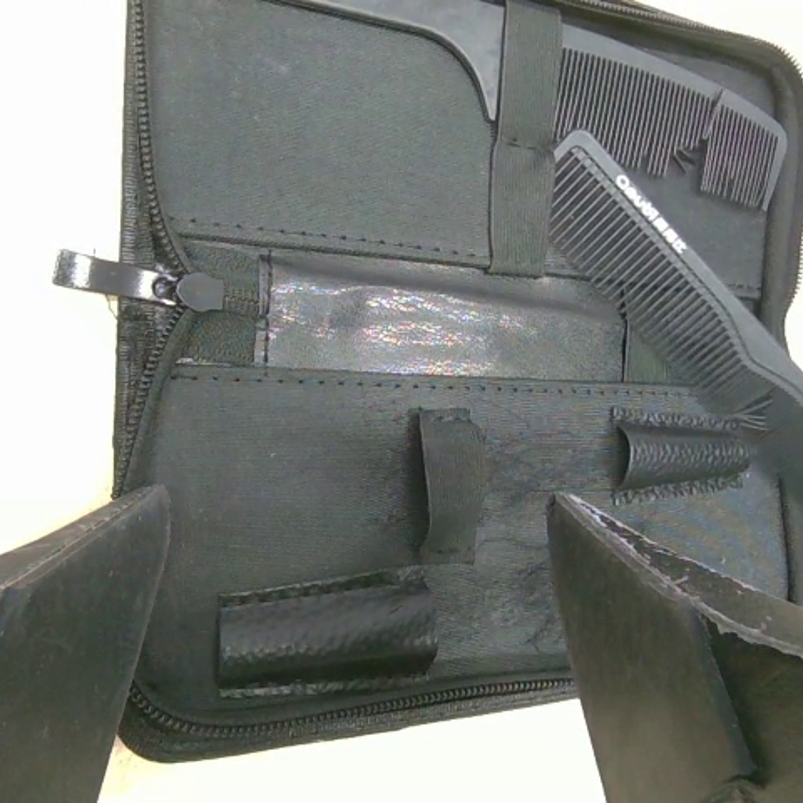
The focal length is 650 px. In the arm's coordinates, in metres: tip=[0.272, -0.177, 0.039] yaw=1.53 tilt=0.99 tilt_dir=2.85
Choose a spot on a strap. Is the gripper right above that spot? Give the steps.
Strap: at (522, 159)
Where the gripper would land: (331, 510)
Error right in the image ≈ 0.056 m
Error up in the image ≈ 0.101 m
Image right, in the arm's axes = (cos(yaw), sin(yaw)) = (cos(1.53), sin(1.53)) = (0.041, 0.999)
Image up, in the arm's axes = (-sin(yaw), cos(yaw)) = (-0.999, 0.041)
Move = error right × image right + error up × image up = 0.056 × (0.041, 0.999) + 0.101 × (-0.999, 0.041) = (-0.099, 0.060) m
Goal = tip + move = (0.272, -0.177) + (-0.099, 0.060) = (0.173, -0.117) m
Length of the move = √((-0.099)² + 0.060²) = 0.116 m
Lined up (within 0.02 m)? 0.116 ≥ 0.02, so no
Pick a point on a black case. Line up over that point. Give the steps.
Black case: at (363, 430)
Where the gripper would land: (331, 510)
Error right in the image ≈ 0.008 m
Error up in the image ≈ 0.020 m
Image right, in the arm's axes = (cos(yaw), sin(yaw)) = (cos(1.53), sin(1.53)) = (0.041, 0.999)
Image up, in the arm's axes = (-sin(yaw), cos(yaw)) = (-0.999, 0.041)
Move = error right × image right + error up × image up = 0.008 × (0.041, 0.999) + 0.020 × (-0.999, 0.041) = (-0.020, 0.009) m
Goal = tip + move = (0.272, -0.177) + (-0.020, 0.009) = (0.252, -0.168) m
Length of the move = √((-0.020)² + 0.009²) = 0.022 m
Lined up before moving (within 0.02 m)? 0.022 ≥ 0.02, so no
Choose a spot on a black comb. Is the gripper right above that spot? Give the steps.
Black comb: at (649, 109)
Where the gripper would land: (331, 510)
Error right in the image ≈ 0.101 m
Error up in the image ≈ 0.125 m
Image right, in the arm's axes = (cos(yaw), sin(yaw)) = (cos(1.53), sin(1.53)) = (0.041, 0.999)
Image up, in the arm's axes = (-sin(yaw), cos(yaw)) = (-0.999, 0.041)
Move = error right × image right + error up × image up = 0.101 × (0.041, 0.999) + 0.125 × (-0.999, 0.041) = (-0.121, 0.106) m
Goal = tip + move = (0.272, -0.177) + (-0.121, 0.106) = (0.151, -0.071) m
Length of the move = √((-0.121)² + 0.106²) = 0.161 m
Lined up (within 0.02 m)? 0.161 ≥ 0.02, so no
